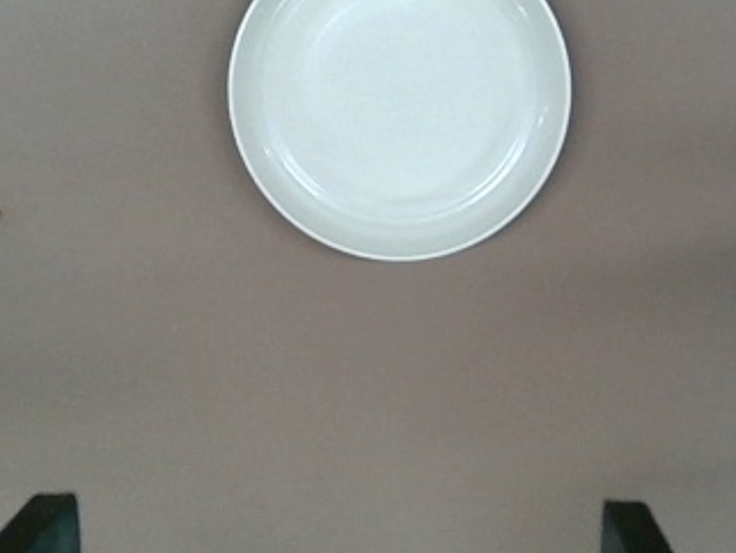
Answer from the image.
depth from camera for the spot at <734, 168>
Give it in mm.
Approx. 534mm

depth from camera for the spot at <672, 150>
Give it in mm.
Approx. 531mm

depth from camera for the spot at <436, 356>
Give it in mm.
Approx. 588mm

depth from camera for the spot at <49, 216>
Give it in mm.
Approx. 567mm

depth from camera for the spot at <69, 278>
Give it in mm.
Approx. 581mm

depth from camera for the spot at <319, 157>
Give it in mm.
Approx. 538mm

